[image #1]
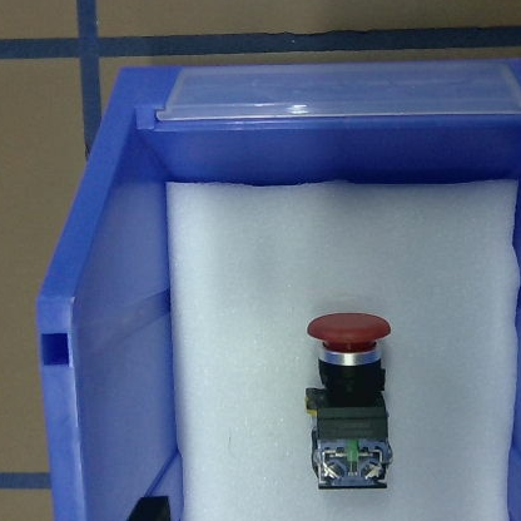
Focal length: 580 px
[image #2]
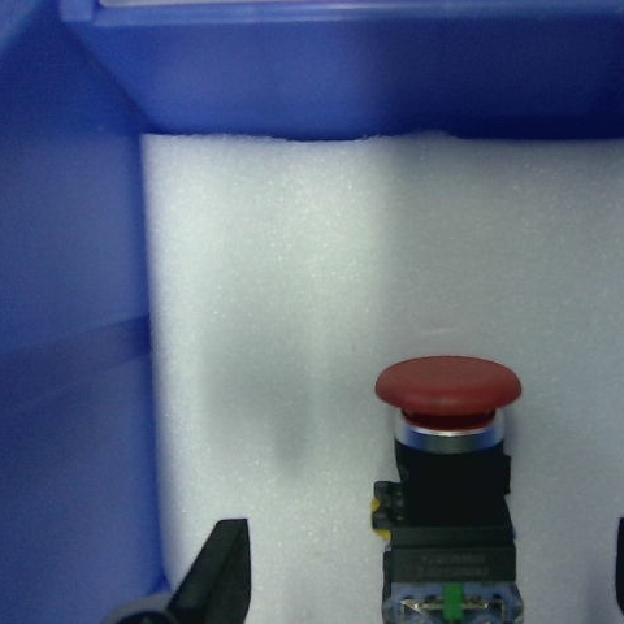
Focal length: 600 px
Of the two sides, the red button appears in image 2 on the right.
